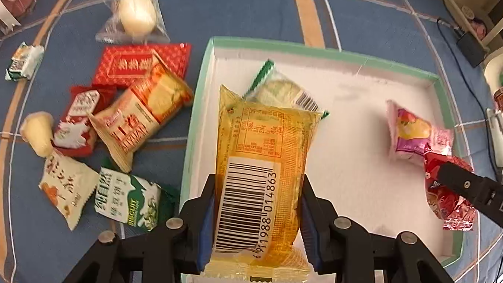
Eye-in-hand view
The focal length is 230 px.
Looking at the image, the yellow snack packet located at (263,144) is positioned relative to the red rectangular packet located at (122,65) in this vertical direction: down.
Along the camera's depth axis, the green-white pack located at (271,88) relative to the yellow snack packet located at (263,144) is farther.
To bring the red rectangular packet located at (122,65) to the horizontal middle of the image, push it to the right.
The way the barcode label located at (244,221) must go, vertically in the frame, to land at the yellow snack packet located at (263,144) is up.
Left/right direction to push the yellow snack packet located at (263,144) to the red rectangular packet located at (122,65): left.
